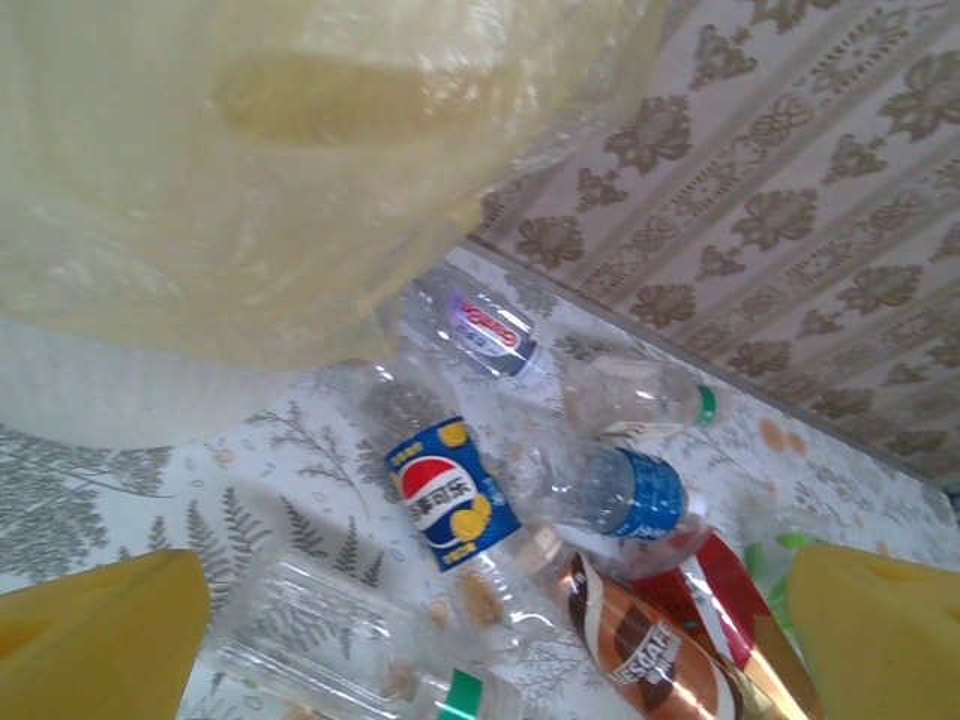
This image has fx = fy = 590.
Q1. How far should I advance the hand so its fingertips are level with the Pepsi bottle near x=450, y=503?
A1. 19.3 centimeters

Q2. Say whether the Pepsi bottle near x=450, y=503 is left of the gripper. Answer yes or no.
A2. yes

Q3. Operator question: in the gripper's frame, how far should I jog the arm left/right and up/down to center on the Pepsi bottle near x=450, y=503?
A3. left 2.2 centimeters, then down 14.5 centimeters

